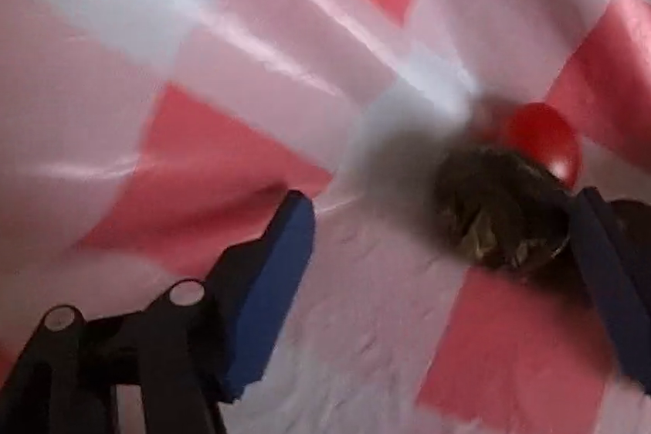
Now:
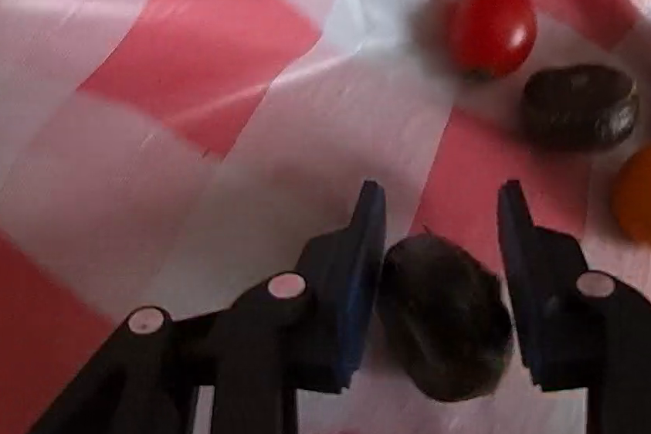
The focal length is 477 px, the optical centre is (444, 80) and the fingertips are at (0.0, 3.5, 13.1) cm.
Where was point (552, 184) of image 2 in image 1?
[580, 331]
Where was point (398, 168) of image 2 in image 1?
[414, 322]
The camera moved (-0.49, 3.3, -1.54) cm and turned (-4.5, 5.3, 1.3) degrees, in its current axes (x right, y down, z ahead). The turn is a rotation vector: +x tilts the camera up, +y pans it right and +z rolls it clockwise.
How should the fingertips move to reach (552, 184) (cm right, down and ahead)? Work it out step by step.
Same point in image 1: (580, 331)
Lens distortion: too large to triangulate
Depth ≈ 15.8 cm
Right of the camera ≈ 3.7 cm
Down from the camera ≈ 3.6 cm
From the fingertips = (right, down, depth) - fingertips = (3.7, 3.6, 15.8) - (0.0, 3.5, 13.1) = (3.7, 0.1, 2.7) cm
Between the fingers? no
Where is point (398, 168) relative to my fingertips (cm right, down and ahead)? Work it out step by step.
Same point in image 1: (414, 322)
Lens distortion: too large to triangulate
Depth ≈ 14.3 cm
Right of the camera = (x - centre x) × depth / focal length = (398 - 444) × 14.3 / 477 = -1.4 cm
Down from the camera = (y - centre y) × depth / focal length = (168 - 80) × 14.3 / 477 = 2.6 cm
From the fingertips = (right, down, depth) - fingertips = (-1.4, 2.6, 14.3) - (0.0, 3.5, 13.1) = (-1.4, -0.9, 1.2) cm
Between the fingers? maybe
